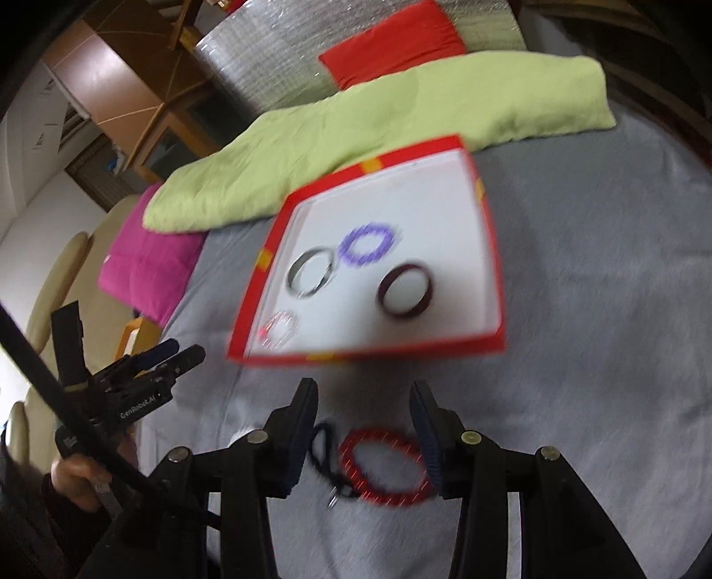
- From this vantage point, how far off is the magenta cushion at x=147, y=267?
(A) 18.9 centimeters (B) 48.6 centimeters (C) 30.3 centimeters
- B
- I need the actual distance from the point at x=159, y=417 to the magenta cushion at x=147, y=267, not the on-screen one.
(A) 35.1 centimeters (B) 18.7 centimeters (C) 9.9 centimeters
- A
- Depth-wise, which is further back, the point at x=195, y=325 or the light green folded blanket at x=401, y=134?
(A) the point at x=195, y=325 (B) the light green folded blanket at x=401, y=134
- A
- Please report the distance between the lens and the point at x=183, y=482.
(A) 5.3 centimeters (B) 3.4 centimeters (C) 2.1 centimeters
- A
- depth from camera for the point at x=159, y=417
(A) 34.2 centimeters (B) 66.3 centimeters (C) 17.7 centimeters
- A
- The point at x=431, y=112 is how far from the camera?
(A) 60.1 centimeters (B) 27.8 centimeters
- B
